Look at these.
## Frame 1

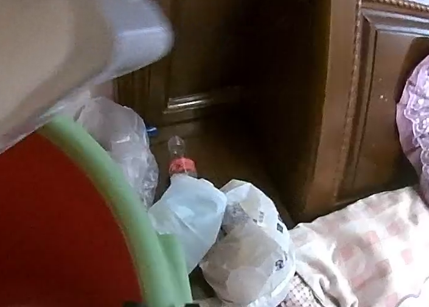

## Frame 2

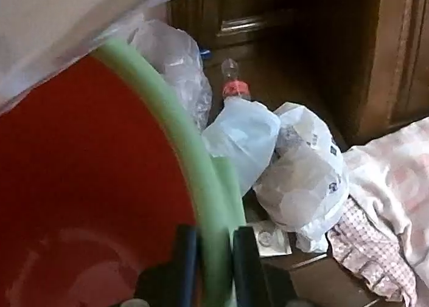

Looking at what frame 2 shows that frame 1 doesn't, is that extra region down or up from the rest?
down

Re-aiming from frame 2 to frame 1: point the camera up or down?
up

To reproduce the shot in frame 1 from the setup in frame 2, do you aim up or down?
up

